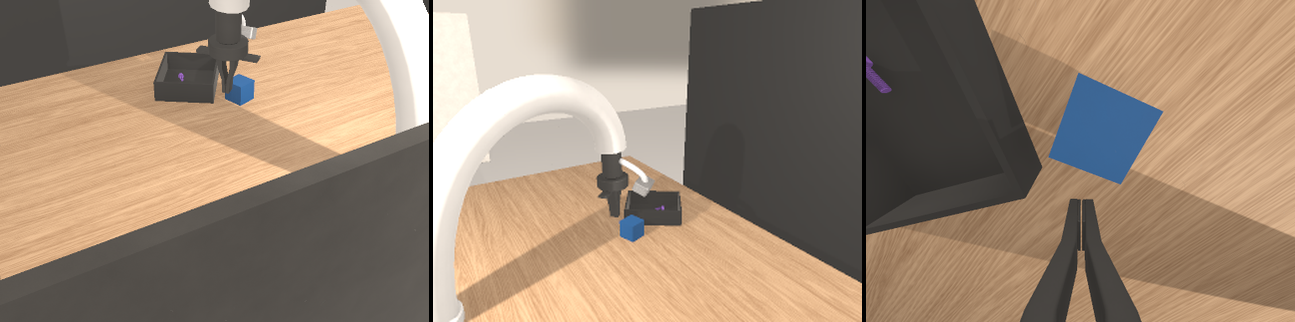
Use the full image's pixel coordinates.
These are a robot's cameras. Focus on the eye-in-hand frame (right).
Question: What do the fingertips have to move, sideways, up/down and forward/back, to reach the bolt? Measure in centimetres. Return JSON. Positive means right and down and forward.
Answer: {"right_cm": -13.2, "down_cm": -7.7, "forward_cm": 3.6}

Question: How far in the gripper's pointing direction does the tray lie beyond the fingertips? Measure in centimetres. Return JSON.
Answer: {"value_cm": 4.3}

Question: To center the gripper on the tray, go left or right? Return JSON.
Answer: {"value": "left"}

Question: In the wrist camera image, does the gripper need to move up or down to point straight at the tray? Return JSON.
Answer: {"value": "up"}

